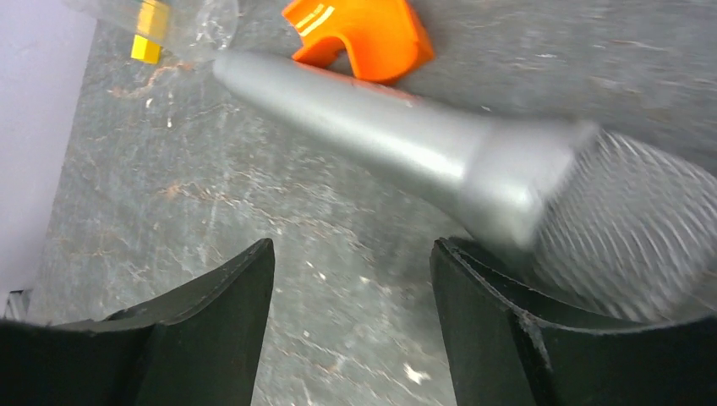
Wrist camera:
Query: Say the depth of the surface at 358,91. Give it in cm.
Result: approximately 14.2 cm
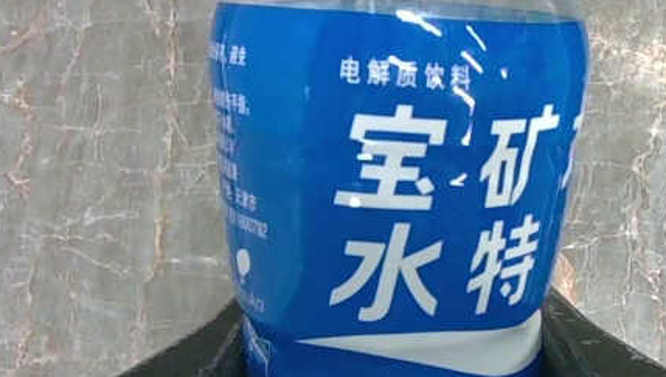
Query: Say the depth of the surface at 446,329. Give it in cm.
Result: approximately 8.5 cm
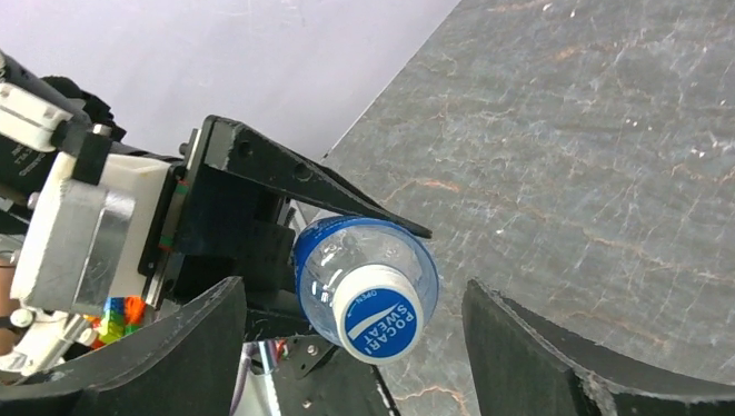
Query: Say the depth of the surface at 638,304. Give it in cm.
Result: approximately 29.9 cm
